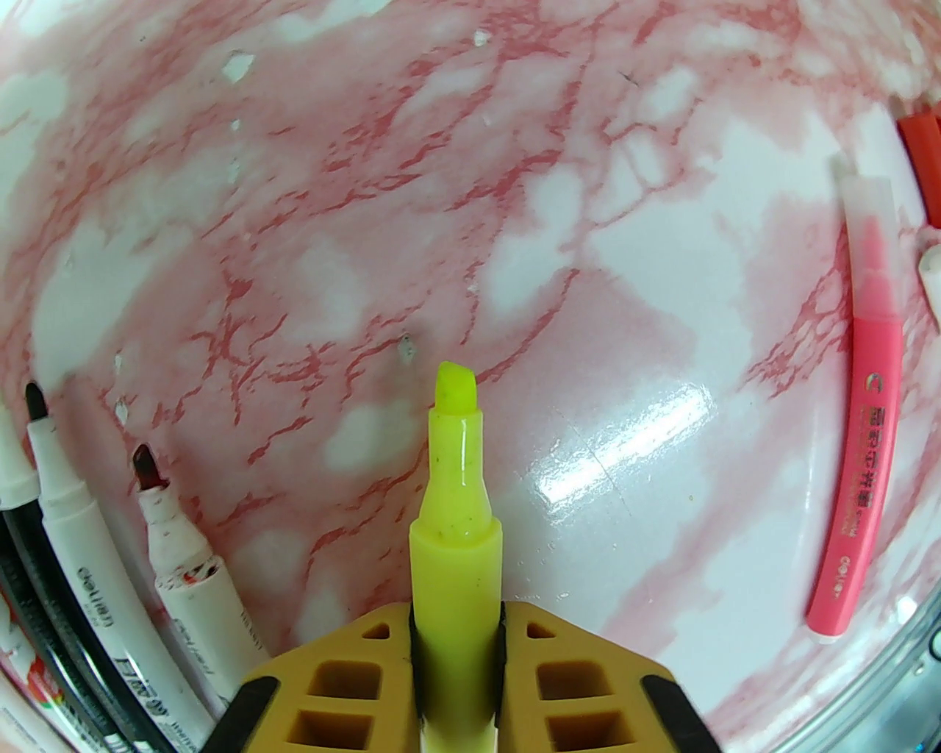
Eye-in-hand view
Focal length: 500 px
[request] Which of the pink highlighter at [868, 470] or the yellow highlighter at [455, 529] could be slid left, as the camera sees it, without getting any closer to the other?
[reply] the yellow highlighter
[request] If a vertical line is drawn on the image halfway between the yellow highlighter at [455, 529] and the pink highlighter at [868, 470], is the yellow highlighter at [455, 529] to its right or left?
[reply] left
